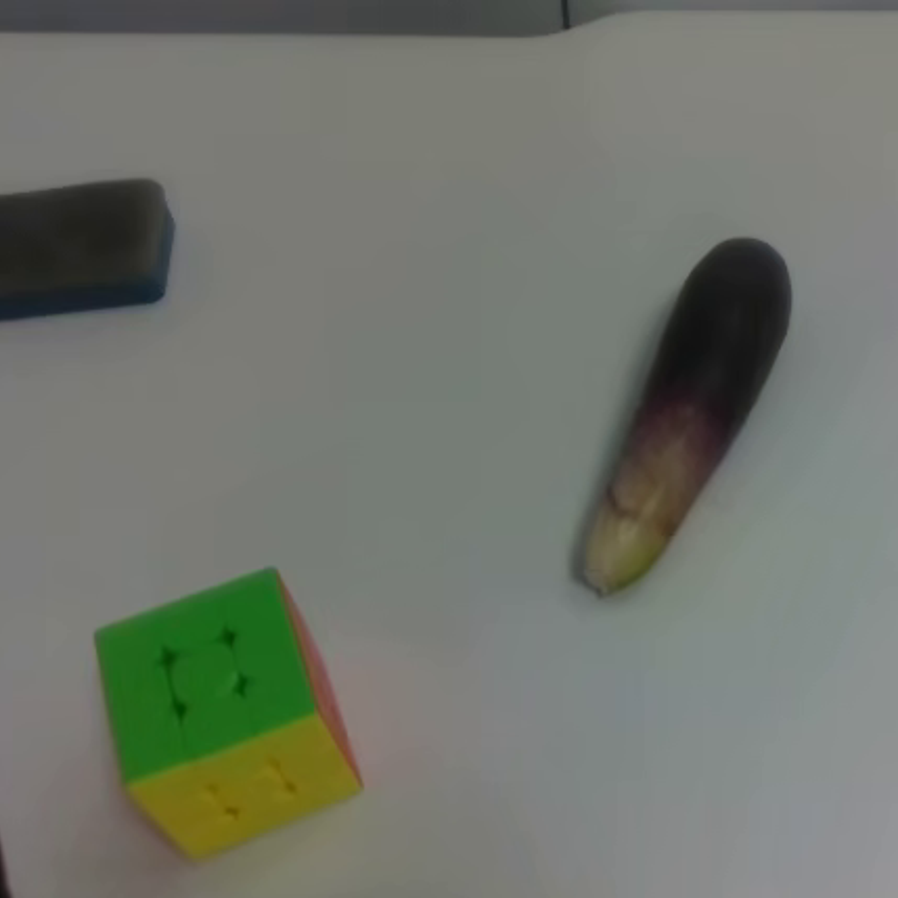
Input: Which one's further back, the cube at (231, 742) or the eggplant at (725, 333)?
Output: eggplant
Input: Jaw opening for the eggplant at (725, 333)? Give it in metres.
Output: 0.033
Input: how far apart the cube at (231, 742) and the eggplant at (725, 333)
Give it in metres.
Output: 0.216
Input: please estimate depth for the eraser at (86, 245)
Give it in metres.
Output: 0.535
